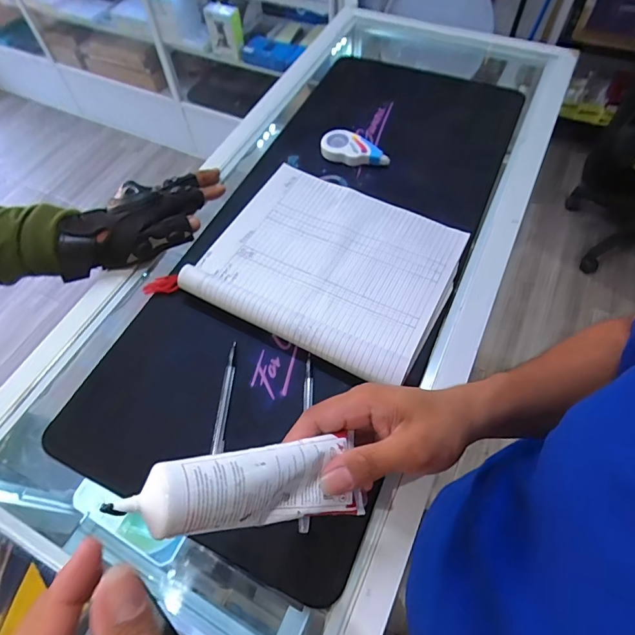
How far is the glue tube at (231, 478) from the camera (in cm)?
25.0
